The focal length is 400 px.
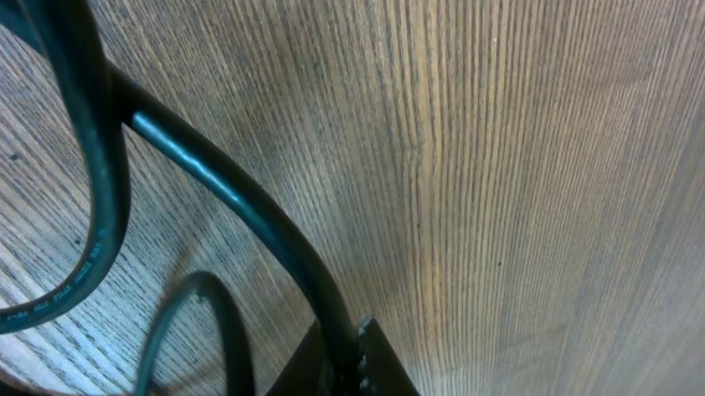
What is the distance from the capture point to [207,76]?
103 millimetres

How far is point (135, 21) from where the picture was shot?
0.092m

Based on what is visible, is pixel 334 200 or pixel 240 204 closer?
pixel 240 204

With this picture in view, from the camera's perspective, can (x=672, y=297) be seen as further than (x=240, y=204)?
Yes

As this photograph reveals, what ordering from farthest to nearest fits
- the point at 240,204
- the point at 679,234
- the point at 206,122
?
the point at 679,234 > the point at 206,122 > the point at 240,204

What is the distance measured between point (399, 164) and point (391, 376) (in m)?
0.085

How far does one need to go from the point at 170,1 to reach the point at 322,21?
0.119 ft

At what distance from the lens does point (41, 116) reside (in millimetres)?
97

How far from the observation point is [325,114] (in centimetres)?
12.0

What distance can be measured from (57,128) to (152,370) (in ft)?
0.350

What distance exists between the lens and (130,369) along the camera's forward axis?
0.516 ft

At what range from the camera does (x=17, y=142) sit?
9.9 centimetres

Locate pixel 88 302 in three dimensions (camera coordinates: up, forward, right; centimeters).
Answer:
(-3.5, 13.2, -8.7)

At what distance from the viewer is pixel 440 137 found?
13.8 centimetres

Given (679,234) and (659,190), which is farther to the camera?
(679,234)

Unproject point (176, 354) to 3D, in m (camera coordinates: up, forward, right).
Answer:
(-0.062, 0.160, -0.070)

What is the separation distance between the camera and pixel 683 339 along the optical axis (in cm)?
34.4

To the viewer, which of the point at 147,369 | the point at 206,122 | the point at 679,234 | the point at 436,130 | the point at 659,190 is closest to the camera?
the point at 206,122

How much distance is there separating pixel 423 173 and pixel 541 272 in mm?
108

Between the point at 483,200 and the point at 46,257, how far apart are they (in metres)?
0.152

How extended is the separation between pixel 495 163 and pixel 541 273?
0.089 m

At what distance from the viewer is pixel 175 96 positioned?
104mm

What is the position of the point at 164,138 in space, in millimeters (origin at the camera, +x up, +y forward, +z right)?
(9, 61, -29)
